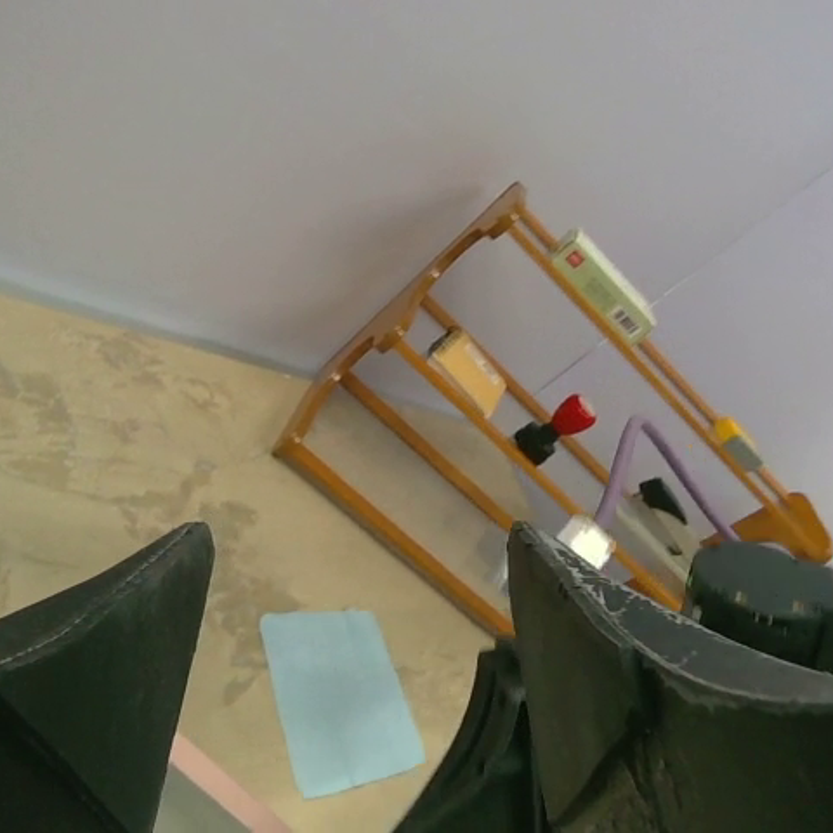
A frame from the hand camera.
Straight-line range from the fingertips to the light blue cloth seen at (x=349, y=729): 43 centimeters.
